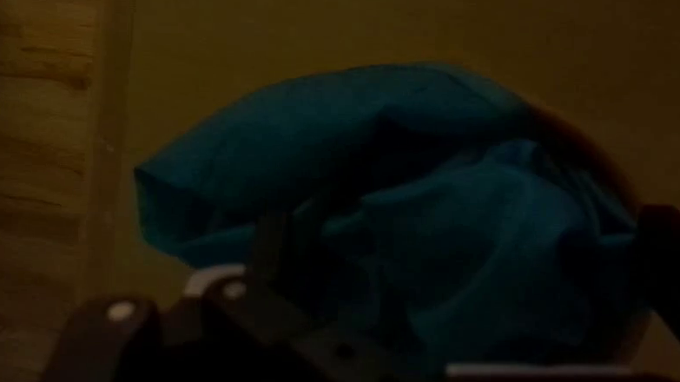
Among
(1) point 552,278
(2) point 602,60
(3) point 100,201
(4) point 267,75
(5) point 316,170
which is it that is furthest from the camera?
(3) point 100,201

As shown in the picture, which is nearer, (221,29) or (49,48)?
(221,29)

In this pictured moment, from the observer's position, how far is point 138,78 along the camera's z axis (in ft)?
1.018

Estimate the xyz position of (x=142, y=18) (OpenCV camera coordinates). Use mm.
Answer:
(-95, -83, 303)

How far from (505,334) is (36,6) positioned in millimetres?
1165

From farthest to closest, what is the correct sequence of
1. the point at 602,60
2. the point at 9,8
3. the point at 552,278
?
1. the point at 9,8
2. the point at 602,60
3. the point at 552,278

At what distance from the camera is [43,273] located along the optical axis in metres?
1.224

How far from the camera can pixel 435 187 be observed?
14.9cm

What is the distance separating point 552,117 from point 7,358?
50.94 inches

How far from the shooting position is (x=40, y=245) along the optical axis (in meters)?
1.210

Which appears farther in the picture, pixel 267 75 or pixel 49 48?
pixel 49 48

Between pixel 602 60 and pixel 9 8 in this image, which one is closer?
pixel 602 60

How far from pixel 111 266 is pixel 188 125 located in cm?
8.9

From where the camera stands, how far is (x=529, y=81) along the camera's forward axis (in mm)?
285

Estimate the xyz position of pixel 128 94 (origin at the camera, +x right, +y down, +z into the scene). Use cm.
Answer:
(-10.5, -4.8, 31.3)

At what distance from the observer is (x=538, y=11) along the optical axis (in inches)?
10.93

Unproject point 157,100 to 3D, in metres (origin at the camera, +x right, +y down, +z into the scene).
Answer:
(-0.090, -0.045, 0.312)

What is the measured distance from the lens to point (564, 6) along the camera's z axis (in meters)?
0.275

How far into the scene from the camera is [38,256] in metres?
1.217

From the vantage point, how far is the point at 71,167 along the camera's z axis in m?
1.165

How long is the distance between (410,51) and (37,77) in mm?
1028

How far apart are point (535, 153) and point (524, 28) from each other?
0.475 feet

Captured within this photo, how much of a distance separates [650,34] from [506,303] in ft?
0.613
